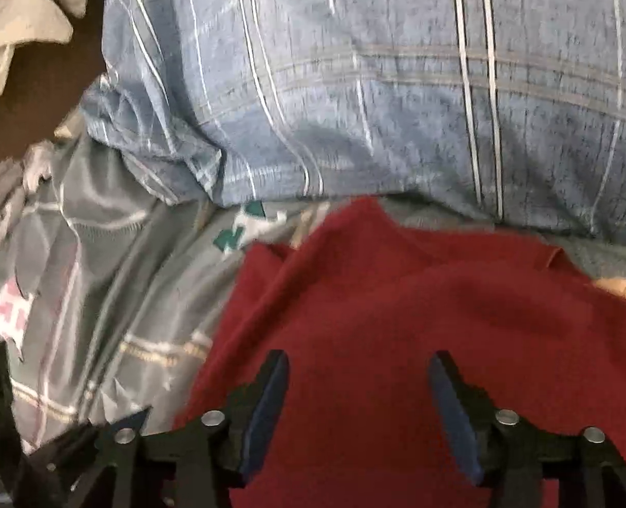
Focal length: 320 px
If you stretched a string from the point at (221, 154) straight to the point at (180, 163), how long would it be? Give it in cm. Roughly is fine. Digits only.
5
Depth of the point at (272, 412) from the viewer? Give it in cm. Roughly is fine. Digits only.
9
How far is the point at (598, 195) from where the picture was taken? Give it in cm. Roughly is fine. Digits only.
12
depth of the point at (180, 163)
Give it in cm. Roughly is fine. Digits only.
29
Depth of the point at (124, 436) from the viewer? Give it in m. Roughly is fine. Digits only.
0.06
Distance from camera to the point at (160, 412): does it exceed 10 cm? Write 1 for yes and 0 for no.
1
